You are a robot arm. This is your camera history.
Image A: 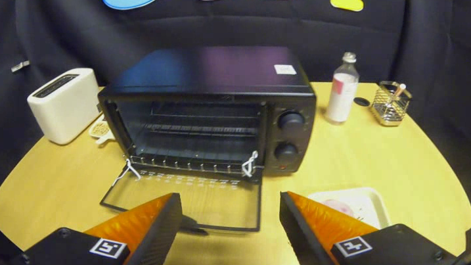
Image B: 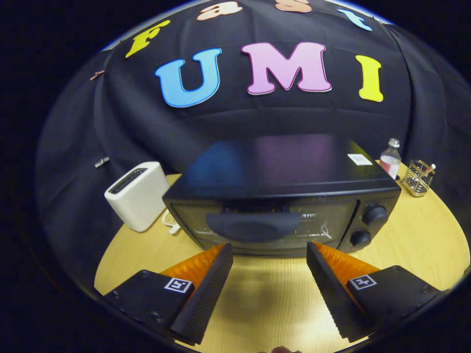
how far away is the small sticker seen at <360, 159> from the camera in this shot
188 millimetres.
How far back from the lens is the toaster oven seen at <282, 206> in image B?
164 millimetres.
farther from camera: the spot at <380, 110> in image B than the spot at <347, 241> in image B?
Yes.
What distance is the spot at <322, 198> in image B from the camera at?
147 millimetres.
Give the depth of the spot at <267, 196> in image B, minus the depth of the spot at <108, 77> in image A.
-607 millimetres.
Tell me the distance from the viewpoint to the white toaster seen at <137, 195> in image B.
399 millimetres.
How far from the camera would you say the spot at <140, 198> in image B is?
410 millimetres.
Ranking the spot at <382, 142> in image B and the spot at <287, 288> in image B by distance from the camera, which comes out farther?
The spot at <382, 142> in image B.
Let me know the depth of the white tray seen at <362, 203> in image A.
303 millimetres.
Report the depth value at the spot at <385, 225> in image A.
252 millimetres.
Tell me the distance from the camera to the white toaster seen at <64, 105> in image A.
418 millimetres.
